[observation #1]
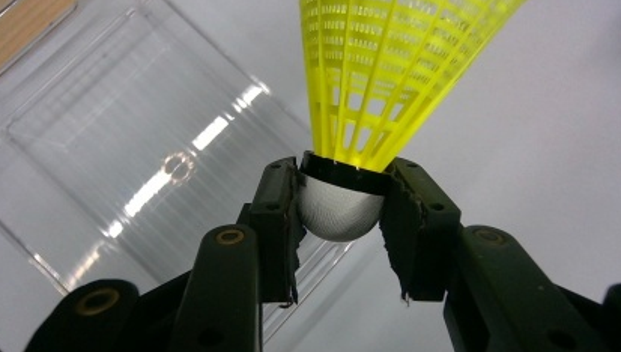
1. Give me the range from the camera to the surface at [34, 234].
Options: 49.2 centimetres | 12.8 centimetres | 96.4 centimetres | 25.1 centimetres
25.1 centimetres
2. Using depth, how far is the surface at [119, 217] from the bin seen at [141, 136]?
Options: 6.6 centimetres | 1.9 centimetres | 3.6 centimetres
6.6 centimetres
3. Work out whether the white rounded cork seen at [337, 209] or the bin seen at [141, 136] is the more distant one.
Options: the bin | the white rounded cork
the bin
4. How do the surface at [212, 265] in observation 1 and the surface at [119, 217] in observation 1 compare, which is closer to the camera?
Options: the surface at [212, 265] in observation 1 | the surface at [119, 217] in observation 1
the surface at [212, 265] in observation 1
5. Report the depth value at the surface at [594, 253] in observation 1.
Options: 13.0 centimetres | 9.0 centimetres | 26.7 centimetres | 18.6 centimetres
26.7 centimetres
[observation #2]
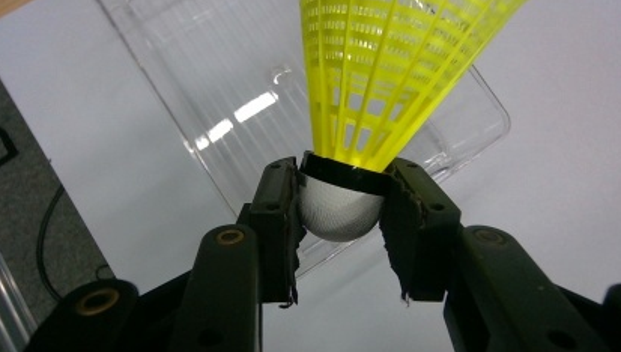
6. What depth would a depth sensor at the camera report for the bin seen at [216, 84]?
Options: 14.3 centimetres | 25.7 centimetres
25.7 centimetres
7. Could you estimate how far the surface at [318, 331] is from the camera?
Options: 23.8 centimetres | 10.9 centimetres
23.8 centimetres
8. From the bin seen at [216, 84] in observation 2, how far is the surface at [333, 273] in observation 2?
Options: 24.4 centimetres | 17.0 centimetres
17.0 centimetres
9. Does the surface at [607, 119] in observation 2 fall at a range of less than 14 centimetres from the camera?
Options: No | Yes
No
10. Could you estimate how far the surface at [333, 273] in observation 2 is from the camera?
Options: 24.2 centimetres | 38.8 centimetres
24.2 centimetres
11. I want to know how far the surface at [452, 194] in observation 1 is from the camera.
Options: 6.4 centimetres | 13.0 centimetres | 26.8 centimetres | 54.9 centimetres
26.8 centimetres
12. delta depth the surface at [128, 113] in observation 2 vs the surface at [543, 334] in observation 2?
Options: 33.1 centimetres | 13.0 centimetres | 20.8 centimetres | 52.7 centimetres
20.8 centimetres
